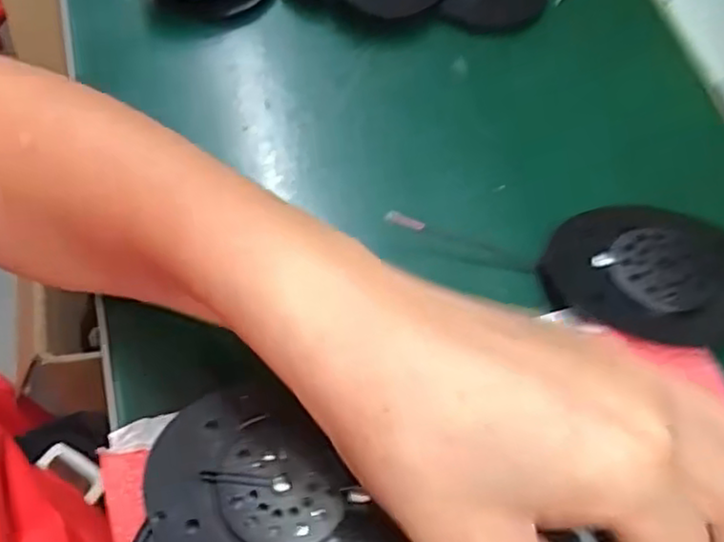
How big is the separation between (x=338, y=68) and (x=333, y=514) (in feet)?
0.72

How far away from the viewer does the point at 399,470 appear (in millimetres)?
164

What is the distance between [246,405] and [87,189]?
0.293 feet

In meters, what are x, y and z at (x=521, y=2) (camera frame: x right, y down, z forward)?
(0.077, -0.134, 0.374)

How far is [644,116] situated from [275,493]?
0.888 feet

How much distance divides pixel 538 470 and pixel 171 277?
0.11m

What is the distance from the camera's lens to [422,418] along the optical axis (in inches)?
6.44

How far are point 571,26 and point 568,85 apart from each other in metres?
0.03

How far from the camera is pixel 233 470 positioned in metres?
0.21

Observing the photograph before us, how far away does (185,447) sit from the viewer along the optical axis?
217 mm

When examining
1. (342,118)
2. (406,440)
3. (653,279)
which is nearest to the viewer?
(406,440)

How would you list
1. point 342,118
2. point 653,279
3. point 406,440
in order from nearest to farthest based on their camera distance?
point 406,440 → point 653,279 → point 342,118

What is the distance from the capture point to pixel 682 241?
1.014 ft

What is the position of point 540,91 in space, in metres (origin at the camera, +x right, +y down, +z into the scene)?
(0.084, -0.086, 0.361)

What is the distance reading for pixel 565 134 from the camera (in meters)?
0.36

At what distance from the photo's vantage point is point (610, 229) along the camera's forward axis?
0.31 meters

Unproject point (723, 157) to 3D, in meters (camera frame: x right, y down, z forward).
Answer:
(0.171, -0.053, 0.368)

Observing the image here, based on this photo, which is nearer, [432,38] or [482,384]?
[482,384]

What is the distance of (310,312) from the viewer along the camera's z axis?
0.18 metres

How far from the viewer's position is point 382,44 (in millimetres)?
355

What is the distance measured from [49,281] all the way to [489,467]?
0.19 meters

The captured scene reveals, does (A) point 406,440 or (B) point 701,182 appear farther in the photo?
(B) point 701,182

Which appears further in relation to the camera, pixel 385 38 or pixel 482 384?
pixel 385 38
